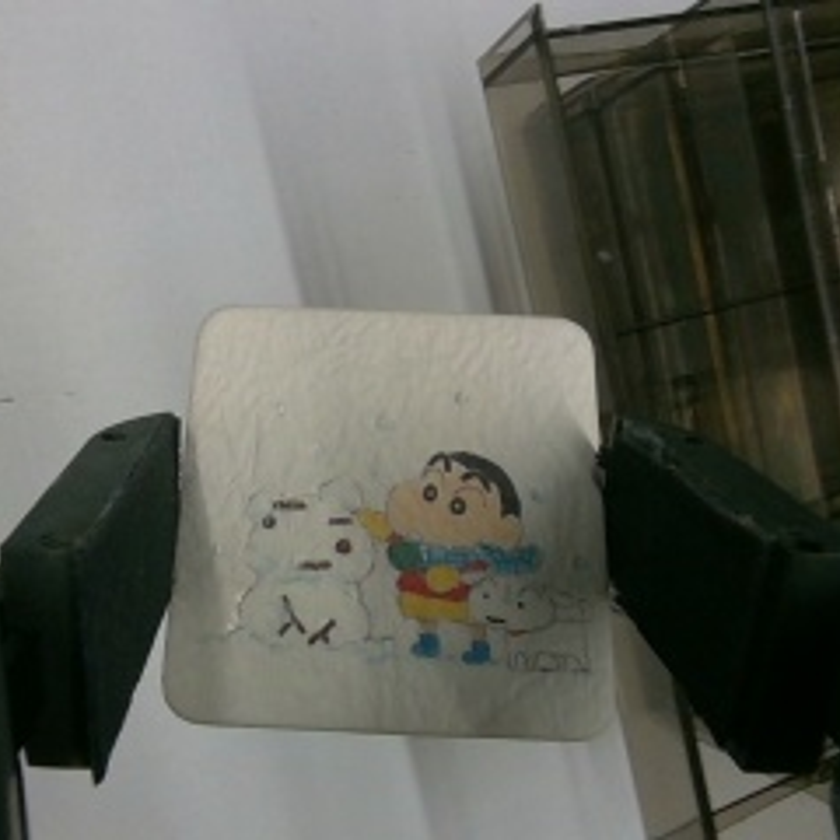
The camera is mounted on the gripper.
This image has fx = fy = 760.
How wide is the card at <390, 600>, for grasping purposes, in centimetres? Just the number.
5.3
